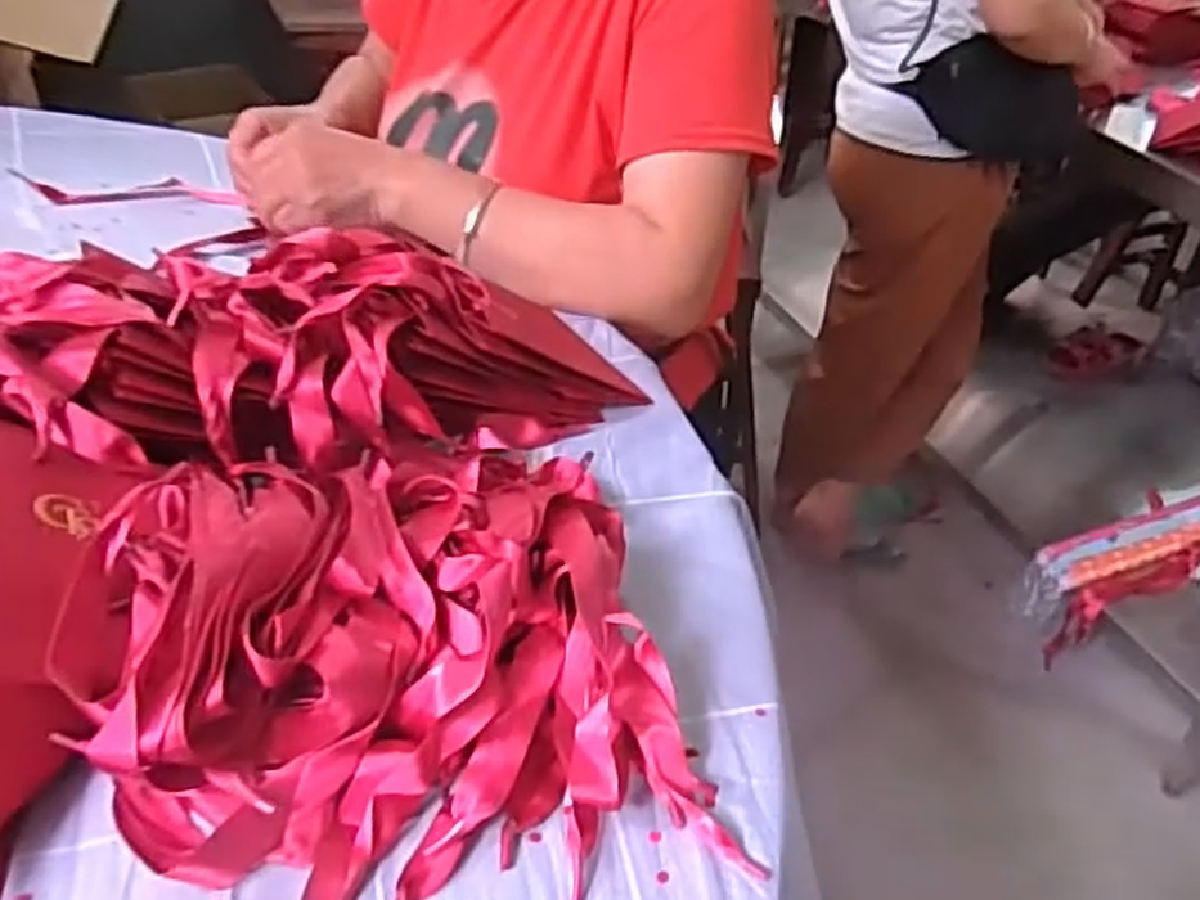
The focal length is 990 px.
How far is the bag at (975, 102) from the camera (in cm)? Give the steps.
Opposite edges: (897, 82), (1071, 155)
True size ≈ 24.7 cm
Apparent size = √((1071 − 897)² + (155 − 82)²) = 189 px
Distance = focal length × true size / apparent size = 990 × 24.7 / 189 = 129.4 cm
